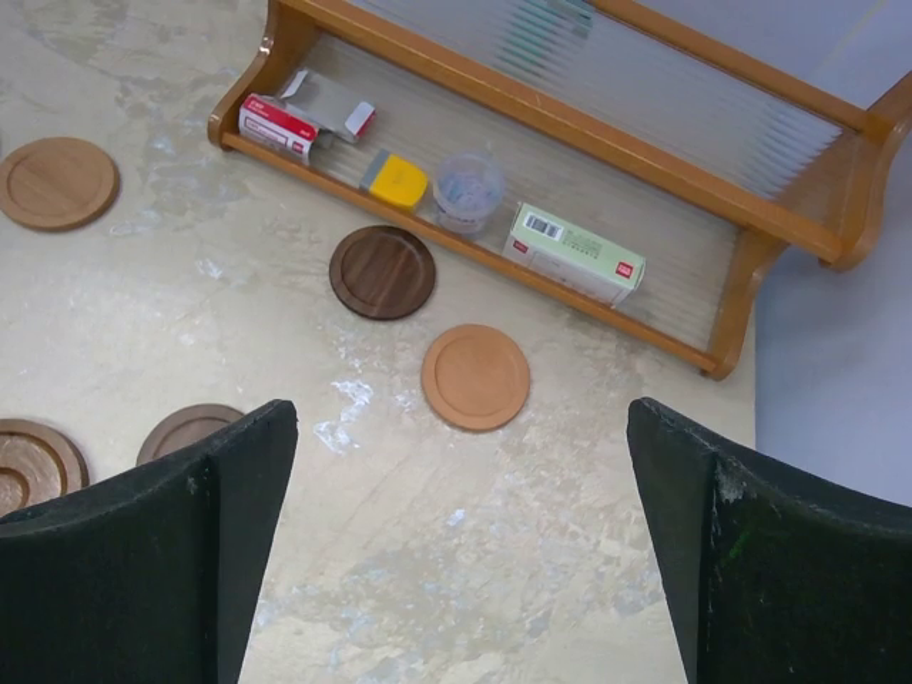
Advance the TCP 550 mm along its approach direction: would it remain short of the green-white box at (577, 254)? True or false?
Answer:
false
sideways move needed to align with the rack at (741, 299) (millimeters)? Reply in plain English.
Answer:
246 mm right or so.
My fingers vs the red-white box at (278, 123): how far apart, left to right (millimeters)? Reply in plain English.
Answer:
Should be 157 mm left.
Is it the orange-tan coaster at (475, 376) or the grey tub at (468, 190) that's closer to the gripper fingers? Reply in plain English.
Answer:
closer: the orange-tan coaster
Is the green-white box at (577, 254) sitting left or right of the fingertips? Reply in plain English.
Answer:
The answer is right.
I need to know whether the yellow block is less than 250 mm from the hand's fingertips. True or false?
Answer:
false
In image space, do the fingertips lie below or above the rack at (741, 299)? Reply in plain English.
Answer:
The fingertips appear below the rack at (741, 299) in the photo.
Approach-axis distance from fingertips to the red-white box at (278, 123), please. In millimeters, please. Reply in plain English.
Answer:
Still 364 mm.
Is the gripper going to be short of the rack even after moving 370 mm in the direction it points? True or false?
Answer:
false
